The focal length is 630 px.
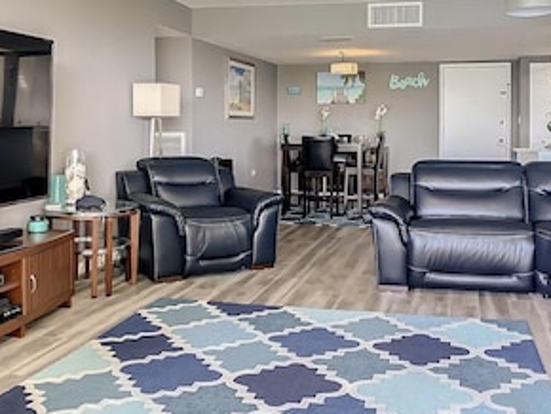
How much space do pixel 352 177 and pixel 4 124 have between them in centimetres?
645

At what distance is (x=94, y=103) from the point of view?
4957mm

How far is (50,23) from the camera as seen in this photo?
4363mm

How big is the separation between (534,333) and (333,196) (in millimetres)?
5095

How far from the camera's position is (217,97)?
25.1 feet

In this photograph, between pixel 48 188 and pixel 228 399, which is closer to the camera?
pixel 228 399

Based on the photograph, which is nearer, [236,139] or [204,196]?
[204,196]

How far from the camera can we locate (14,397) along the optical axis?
2.80 meters

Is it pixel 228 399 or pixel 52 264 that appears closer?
pixel 228 399

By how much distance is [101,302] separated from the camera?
14.0 feet

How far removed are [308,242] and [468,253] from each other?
7.70ft

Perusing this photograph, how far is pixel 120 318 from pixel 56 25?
210 centimetres

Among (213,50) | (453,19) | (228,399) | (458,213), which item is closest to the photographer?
(228,399)

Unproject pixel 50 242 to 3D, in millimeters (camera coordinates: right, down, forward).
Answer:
(-1281, 184, 3739)

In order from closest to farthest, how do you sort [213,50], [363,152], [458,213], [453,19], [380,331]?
[380,331]
[458,213]
[453,19]
[213,50]
[363,152]

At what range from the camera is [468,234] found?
436cm

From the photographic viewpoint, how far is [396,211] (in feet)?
15.0

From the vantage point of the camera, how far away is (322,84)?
33.2 ft

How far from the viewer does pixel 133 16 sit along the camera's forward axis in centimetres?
549

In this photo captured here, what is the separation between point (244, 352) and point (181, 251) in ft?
5.30

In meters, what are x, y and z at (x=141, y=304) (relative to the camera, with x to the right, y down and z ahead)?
(-0.85, 0.60, 4.23)

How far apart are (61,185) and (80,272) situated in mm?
740

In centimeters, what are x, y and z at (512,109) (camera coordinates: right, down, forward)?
(357, -148, 934)
